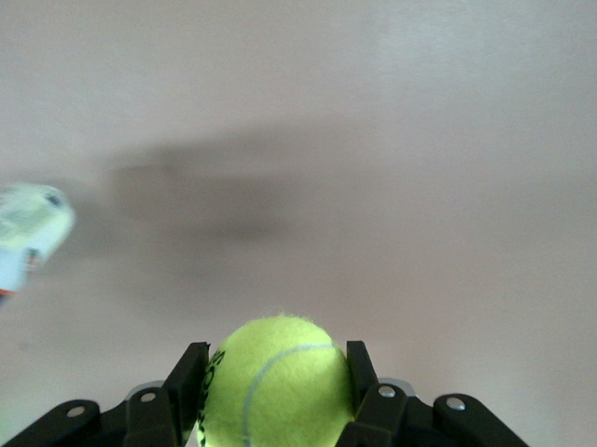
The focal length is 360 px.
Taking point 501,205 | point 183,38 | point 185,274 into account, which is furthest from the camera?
point 185,274

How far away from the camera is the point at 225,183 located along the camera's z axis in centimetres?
43.5

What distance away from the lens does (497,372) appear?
0.489m

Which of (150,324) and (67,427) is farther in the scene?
(150,324)

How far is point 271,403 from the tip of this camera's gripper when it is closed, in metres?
0.048

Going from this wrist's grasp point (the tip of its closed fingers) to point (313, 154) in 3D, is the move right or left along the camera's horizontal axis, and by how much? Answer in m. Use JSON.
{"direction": "right", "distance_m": 0.026}

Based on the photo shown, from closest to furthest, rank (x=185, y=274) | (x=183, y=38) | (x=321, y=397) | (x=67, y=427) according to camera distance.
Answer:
(x=67, y=427) → (x=321, y=397) → (x=183, y=38) → (x=185, y=274)

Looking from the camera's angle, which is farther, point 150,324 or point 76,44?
point 150,324

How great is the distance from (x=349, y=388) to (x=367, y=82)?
325 millimetres

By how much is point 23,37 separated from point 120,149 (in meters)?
0.153

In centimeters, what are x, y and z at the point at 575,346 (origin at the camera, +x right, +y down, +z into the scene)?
(35.4, 15.8, 46.2)

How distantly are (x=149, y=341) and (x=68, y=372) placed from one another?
0.561 ft

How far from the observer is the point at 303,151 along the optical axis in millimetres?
410

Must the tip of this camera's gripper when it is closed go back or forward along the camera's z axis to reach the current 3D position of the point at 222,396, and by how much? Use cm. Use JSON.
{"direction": "back", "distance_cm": 4.4}

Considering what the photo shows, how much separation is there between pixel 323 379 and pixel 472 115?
35.0 cm

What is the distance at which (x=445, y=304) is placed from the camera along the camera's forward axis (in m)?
0.461

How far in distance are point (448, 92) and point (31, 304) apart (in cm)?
63.4

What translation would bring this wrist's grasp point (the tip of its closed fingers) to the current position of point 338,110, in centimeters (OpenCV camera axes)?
(5.1, -18.4, 22.7)

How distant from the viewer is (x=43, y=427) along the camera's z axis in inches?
3.80

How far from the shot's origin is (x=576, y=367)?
0.472 m

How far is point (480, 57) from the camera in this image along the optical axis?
14.09 inches

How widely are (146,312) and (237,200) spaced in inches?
8.86

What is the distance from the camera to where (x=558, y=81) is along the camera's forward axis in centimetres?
35.8

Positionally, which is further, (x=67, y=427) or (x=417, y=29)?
(x=417, y=29)

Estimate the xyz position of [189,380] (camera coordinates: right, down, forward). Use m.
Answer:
(-0.040, 0.056, 0.129)

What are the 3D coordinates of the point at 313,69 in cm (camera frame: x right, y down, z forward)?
(1.4, -16.4, 37.9)

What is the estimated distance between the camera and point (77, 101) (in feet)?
1.374
